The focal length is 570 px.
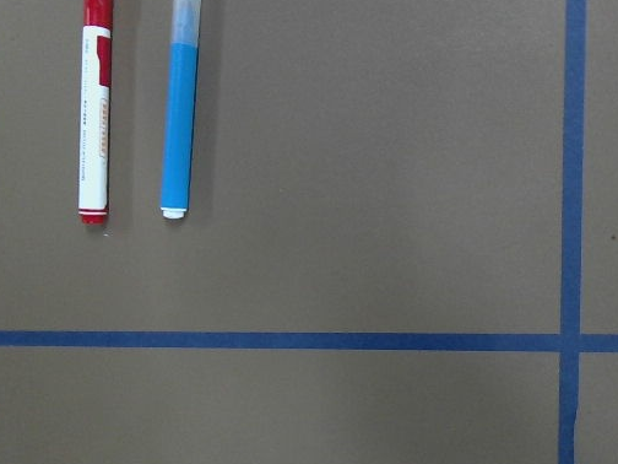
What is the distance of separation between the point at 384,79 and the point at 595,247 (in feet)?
0.476

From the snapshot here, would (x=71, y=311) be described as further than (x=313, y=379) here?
Yes

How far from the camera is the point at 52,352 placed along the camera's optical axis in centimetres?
35.9

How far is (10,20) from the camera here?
0.352 metres

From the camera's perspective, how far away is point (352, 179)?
319 mm

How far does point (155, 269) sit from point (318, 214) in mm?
106

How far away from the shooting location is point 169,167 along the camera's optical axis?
12.83 inches

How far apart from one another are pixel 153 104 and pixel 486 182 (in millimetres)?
197

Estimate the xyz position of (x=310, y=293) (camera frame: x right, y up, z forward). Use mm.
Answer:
(1, -36, 327)

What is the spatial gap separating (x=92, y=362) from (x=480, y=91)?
28.1 cm

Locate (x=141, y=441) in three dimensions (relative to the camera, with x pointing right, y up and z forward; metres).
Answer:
(-0.104, -0.131, 0.352)

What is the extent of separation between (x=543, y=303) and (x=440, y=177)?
0.089m

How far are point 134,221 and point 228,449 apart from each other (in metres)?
0.150

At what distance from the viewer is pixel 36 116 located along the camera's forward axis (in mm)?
353

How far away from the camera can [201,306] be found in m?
0.340

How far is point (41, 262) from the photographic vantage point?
0.357m

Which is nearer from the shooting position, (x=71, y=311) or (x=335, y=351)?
(x=335, y=351)

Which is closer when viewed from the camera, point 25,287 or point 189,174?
point 189,174

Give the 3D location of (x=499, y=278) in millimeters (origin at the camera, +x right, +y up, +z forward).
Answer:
(105, -25, 308)

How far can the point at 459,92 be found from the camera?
306 millimetres

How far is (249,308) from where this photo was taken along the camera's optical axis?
1.097ft
